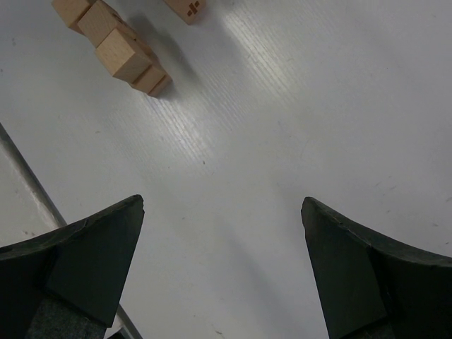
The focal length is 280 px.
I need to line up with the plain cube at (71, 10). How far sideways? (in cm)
13.7 centimeters to the left

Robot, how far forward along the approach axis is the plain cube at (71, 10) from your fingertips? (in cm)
17.8 centimeters

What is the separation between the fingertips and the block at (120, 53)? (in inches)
6.7 inches

